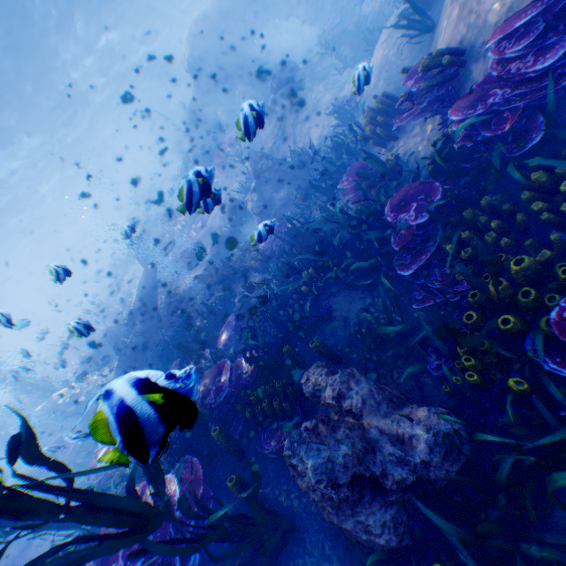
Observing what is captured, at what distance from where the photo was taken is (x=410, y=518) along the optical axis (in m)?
2.86

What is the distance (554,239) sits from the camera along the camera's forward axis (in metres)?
3.24

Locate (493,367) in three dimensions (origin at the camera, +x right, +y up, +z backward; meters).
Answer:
(2.33, -0.94, -3.14)

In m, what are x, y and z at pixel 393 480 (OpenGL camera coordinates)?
(1.07, -1.91, -2.73)

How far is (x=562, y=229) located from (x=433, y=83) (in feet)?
10.5

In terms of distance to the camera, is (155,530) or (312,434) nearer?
(155,530)

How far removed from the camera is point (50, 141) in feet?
77.3

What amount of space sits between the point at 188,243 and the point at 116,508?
83.7ft

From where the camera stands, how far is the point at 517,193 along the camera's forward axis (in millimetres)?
3822

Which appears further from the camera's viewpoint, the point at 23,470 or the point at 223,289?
the point at 23,470

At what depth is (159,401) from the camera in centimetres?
100

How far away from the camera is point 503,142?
12.9ft

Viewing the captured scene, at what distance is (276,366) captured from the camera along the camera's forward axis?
5.53 m

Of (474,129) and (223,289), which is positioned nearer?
(474,129)

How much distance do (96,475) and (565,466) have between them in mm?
9157

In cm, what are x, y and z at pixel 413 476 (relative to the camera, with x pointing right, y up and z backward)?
(125, -185, -271)

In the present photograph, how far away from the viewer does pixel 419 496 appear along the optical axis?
2.88 metres

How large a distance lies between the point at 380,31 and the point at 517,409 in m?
13.9

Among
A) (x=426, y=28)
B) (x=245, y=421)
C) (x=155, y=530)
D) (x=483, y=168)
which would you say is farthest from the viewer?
(x=426, y=28)

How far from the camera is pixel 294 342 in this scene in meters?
6.18

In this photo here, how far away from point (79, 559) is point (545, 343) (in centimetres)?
439

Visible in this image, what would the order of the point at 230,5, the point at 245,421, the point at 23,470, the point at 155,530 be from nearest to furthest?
the point at 155,530 < the point at 245,421 < the point at 23,470 < the point at 230,5

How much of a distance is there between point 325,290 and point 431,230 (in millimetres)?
2563
